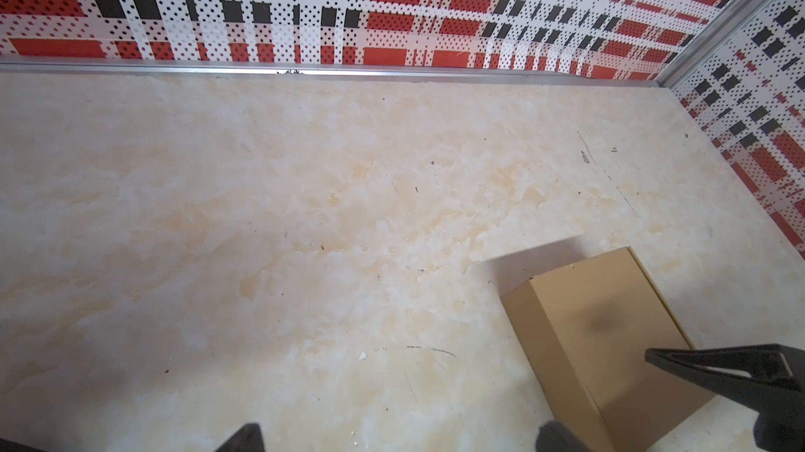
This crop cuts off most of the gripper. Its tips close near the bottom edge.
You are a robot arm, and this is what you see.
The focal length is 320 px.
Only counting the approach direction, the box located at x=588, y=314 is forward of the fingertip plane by 180 mm.
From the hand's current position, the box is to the right.
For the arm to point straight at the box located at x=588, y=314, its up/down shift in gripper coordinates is 87 mm down.
